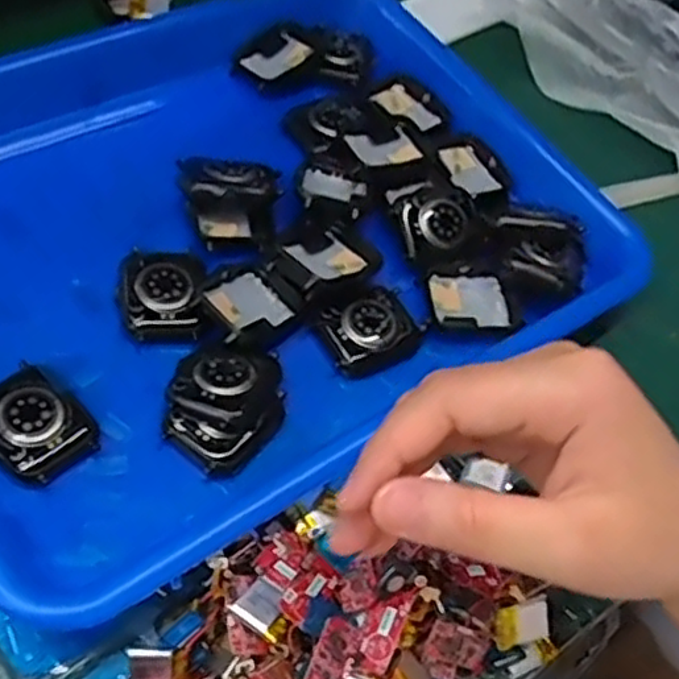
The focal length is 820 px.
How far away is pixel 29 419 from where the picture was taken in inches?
11.45

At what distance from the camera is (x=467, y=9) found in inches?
19.86

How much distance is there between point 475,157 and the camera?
1.438 feet

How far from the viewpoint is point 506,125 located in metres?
0.434

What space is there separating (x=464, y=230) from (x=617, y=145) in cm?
13.5

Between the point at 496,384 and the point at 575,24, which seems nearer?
the point at 496,384

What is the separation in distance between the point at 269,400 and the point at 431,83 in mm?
223

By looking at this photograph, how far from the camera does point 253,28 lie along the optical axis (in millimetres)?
456

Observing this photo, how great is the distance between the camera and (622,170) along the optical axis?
46.9 cm

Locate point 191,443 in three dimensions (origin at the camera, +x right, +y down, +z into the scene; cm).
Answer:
(-5.6, 4.0, 30.7)

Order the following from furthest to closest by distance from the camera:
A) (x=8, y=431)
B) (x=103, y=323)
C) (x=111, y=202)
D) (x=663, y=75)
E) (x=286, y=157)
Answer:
1. (x=663, y=75)
2. (x=286, y=157)
3. (x=111, y=202)
4. (x=103, y=323)
5. (x=8, y=431)

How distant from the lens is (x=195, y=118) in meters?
0.406

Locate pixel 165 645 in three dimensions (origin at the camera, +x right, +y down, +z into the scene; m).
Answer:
(-0.058, 0.102, 0.261)

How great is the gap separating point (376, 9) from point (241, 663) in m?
0.351

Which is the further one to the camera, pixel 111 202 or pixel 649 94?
pixel 649 94

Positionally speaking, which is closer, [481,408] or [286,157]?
[481,408]

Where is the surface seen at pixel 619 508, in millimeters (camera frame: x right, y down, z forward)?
(77, 47, 227)

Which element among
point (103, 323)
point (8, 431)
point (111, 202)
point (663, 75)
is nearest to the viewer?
point (8, 431)

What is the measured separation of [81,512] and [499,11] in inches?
14.40

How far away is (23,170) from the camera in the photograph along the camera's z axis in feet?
1.233

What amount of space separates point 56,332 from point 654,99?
0.349 m

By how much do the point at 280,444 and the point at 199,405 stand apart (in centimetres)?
3.8

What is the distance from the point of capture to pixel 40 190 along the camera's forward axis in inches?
14.57
